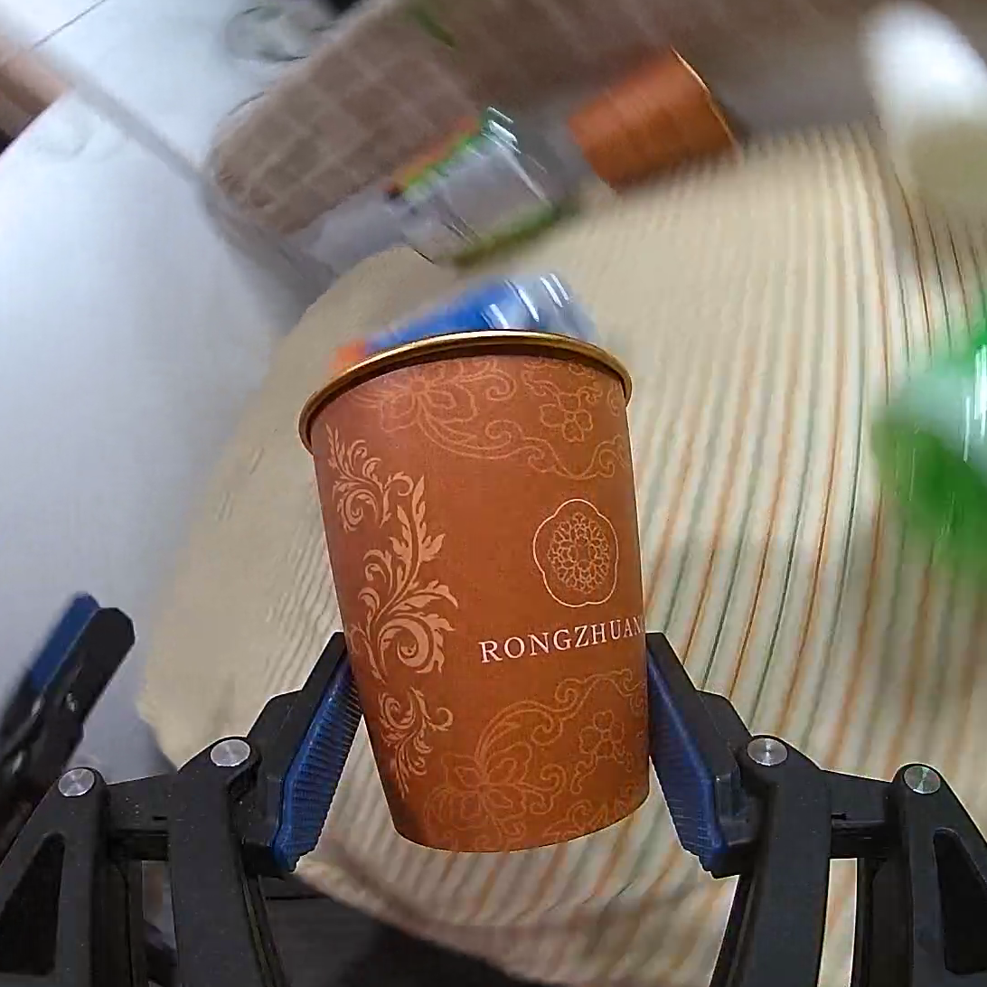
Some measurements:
[INFO] spatial distance the orange paper cup seen at <487, 585> to the striped bench seen at <781, 477>: 13.7 cm
[INFO] the orange paper cup seen at <487, 585> breadth: 5.5 cm
